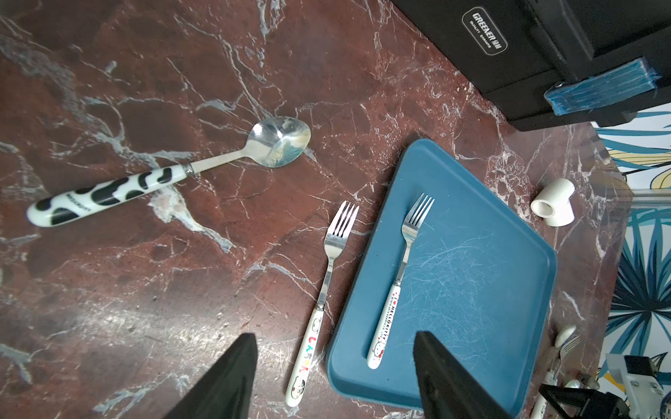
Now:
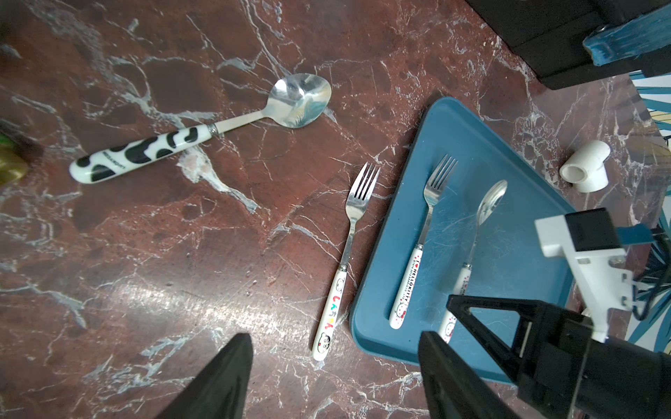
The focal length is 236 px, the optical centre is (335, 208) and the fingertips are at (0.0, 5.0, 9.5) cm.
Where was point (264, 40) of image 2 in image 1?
[245, 83]
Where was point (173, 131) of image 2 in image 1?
[146, 171]
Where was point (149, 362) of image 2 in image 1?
[102, 418]
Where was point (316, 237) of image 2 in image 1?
[292, 275]
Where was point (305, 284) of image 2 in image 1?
[280, 325]
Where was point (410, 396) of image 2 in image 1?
out of view
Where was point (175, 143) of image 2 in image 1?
[147, 184]
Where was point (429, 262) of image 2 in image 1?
[407, 298]
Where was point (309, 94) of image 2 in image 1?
[287, 136]
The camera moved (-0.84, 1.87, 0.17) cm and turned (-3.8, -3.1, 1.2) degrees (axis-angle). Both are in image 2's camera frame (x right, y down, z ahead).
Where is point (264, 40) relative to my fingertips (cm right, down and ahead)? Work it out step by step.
In image 1: (245, 83)
Lens distortion: small, but non-square pixels can throw off triangulation
Depth ≈ 18.9 cm
Right of the camera ≈ -5.7 cm
Down from the camera ≈ -12.7 cm
Offset = (right, down, depth) − fingertips = (-5.7, -12.7, 18.9) − (0.0, 5.0, 9.5) = (-5.7, -17.7, 9.4) cm
Is that point where the fingertips would close? no
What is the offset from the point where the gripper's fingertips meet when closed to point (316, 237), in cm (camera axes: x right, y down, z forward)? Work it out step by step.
In image 1: (292, 275)
Lens distortion: small, but non-square pixels can throw off triangulation
Depth ≈ 22.0 cm
Right of the camera ≈ -1.8 cm
Down from the camera ≈ 2.5 cm
Offset = (right, down, depth) − fingertips = (-1.8, 2.5, 22.0) − (0.0, 5.0, 9.5) = (-1.8, -2.5, 12.5) cm
Is that point where the fingertips would close? no
